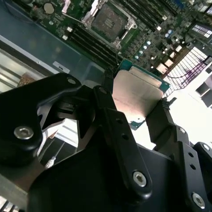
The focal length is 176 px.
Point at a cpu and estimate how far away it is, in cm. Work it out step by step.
Position in the image: (137, 90)
Endpoints: (113, 81), (155, 105)
Size in the image = √((155 - 113)² + (105 - 81)²) = 48 px
Physical size ≈ 4.1 cm
Distance = focal length · physical size / size in the image = 176 · 4.1 / 48 = 15.0 cm
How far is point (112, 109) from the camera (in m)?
0.096
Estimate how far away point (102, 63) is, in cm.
41.4
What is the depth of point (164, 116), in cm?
13.3
